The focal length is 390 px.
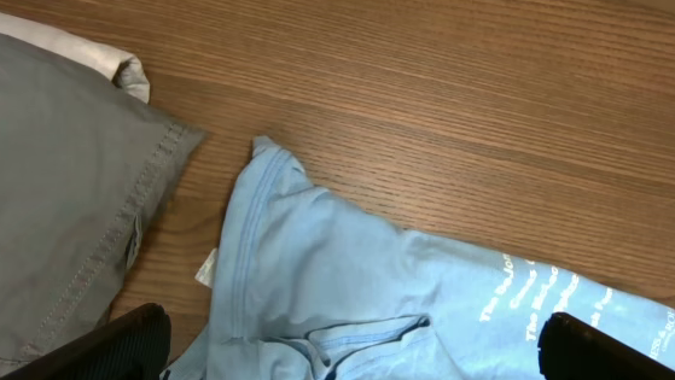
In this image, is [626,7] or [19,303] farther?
[626,7]

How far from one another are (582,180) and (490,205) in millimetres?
89

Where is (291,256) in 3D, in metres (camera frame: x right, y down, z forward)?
(-0.033, 0.048, 0.285)

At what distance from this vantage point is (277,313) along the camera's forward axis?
283mm

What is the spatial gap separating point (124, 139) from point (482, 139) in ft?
0.850

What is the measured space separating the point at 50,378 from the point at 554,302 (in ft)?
1.088

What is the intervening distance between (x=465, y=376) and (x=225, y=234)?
0.209 metres

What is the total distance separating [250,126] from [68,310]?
16.2cm

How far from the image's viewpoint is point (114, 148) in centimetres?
23.0

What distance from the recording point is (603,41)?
337 millimetres

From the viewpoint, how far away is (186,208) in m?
0.292

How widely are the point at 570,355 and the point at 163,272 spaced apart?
0.892ft

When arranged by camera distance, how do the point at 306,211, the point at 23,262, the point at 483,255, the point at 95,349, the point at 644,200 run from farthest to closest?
the point at 644,200 > the point at 483,255 > the point at 306,211 > the point at 23,262 > the point at 95,349

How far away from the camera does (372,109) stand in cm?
31.1

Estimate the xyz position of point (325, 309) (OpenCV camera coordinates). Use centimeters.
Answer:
(-0.8, 8.7, 28.6)

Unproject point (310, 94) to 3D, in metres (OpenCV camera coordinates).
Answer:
(-0.020, -0.074, 0.307)

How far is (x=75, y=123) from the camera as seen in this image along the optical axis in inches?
8.90

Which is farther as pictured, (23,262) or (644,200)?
(644,200)

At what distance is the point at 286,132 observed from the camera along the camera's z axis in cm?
30.3

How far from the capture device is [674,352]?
317 mm

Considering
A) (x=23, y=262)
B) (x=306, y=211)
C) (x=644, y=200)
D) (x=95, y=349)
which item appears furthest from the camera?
(x=644, y=200)

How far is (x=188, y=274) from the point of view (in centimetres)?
29.0
